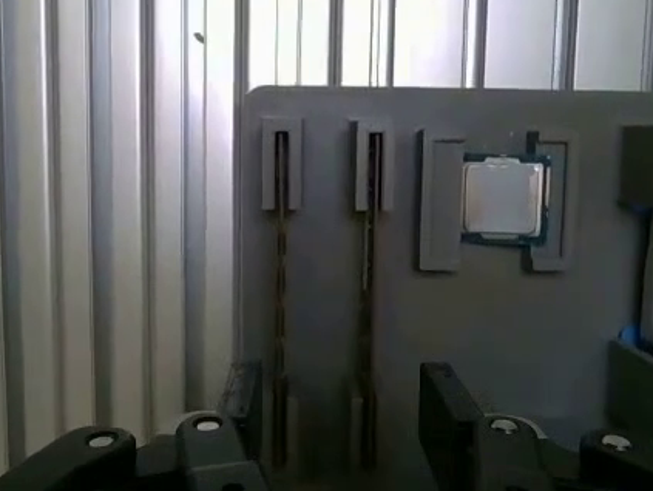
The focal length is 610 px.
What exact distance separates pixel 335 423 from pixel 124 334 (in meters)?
0.101

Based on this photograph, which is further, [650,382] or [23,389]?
[23,389]

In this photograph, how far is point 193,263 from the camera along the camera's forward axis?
26.5cm

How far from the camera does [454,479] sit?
0.400ft

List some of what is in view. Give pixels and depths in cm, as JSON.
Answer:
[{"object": "ram", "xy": [368, 283], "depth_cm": 26.3}, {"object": "neighbour stick", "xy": [280, 283], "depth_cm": 26.0}]

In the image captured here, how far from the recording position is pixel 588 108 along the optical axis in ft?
0.849

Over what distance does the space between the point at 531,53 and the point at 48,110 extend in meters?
0.207

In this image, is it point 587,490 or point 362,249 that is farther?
point 362,249

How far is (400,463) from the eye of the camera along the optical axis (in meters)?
0.277

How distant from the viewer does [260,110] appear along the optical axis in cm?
25.0

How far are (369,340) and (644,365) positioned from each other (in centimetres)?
11.0

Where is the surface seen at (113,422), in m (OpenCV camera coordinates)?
(-0.096, 0.079, 0.273)

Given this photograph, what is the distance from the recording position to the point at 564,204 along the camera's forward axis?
254mm

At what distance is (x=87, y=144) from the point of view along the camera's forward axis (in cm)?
25.3

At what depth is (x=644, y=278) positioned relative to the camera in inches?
10.70

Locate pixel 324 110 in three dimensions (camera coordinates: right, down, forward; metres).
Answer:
(-0.001, -0.056, 0.251)
